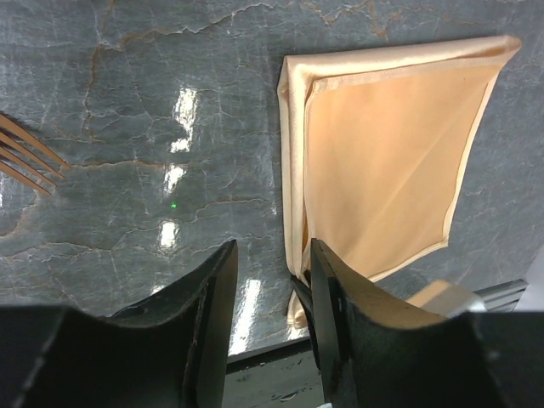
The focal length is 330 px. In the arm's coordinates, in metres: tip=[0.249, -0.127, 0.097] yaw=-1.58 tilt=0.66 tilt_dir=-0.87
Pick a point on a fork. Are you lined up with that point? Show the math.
Fork: at (6, 125)
Going straight down, the gripper lands at: (204, 179)
Error right in the image ~ -0.092 m
Error up in the image ~ 0.048 m
Image right, in the arm's axes = (cos(yaw), sin(yaw)) = (cos(-1.58), sin(-1.58)) = (-0.009, -1.000)
Image up, in the arm's axes = (-sin(yaw), cos(yaw)) = (1.000, -0.009)
Move = error right * image right + error up * image up = -0.092 * (-0.009, -1.000) + 0.048 * (1.000, -0.009) = (0.049, 0.092) m
Goal = tip + move = (0.249, -0.127) + (0.049, 0.092) = (0.298, -0.035) m
Distance to move = sqrt(0.049**2 + 0.092**2) = 0.104 m
Lined up (within 0.02 m)? 0.104 >= 0.02, so no
